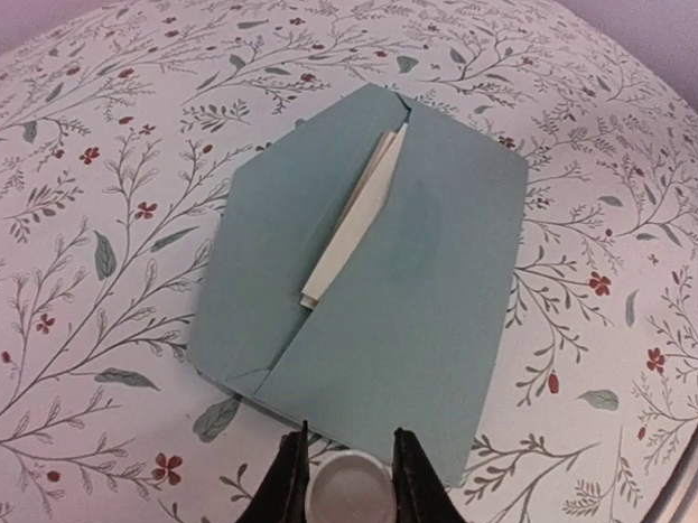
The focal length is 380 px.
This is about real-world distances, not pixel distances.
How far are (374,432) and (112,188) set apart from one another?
204mm

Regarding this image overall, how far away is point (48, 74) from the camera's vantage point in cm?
27.1

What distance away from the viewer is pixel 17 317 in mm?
157

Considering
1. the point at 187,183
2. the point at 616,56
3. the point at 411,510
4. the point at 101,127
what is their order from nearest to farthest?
the point at 411,510 < the point at 187,183 < the point at 101,127 < the point at 616,56

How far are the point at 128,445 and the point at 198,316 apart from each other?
0.069m

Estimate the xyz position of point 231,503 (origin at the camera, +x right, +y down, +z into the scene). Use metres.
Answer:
(-0.049, 0.100, 0.132)

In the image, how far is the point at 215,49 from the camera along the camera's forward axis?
29.1cm

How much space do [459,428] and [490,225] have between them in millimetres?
113

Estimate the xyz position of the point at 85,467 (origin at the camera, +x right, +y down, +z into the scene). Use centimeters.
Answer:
(-11.9, 9.4, 12.8)

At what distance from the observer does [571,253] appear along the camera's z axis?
212 millimetres

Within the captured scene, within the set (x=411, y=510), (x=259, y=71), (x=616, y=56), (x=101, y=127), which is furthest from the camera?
(x=616, y=56)

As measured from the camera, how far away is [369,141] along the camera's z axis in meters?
0.230

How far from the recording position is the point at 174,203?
0.668 ft

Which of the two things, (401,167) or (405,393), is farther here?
(401,167)

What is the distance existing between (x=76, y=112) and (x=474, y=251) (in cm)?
31.4

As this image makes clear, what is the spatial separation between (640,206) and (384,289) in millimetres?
237

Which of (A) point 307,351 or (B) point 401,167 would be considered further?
(B) point 401,167

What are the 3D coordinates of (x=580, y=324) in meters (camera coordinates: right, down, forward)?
(0.131, 0.036, 0.188)

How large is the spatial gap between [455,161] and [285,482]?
203 millimetres

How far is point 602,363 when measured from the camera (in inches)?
6.93

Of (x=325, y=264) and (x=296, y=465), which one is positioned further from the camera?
(x=325, y=264)

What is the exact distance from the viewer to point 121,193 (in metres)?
0.204

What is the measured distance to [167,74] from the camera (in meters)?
0.268
